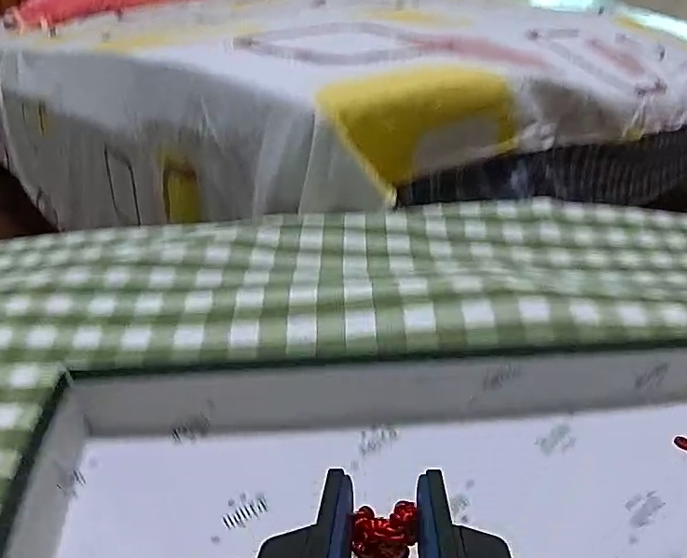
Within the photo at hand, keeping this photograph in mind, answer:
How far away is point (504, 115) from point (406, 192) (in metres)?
0.141

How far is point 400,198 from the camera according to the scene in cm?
47.2

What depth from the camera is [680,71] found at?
3.227 feet

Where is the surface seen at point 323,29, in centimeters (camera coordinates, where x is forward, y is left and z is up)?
(73.4, 3.1, 34.2)

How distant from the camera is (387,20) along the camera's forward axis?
86.2cm

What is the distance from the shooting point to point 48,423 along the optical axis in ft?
0.633

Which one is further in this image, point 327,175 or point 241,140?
point 241,140

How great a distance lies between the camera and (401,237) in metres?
0.393

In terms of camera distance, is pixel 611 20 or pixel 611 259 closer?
pixel 611 259

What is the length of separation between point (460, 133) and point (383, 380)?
1.105 feet

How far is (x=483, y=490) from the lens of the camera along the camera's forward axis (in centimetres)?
19.8

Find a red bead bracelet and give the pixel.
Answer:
(385, 537)

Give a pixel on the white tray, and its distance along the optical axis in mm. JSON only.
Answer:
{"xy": [291, 402], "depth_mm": 222}

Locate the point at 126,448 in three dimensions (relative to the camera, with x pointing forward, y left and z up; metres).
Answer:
(0.218, 0.091, -0.067)

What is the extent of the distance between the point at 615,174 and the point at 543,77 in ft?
0.877

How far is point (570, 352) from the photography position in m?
0.220

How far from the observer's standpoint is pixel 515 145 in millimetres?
543

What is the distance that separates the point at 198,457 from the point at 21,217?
179.5cm
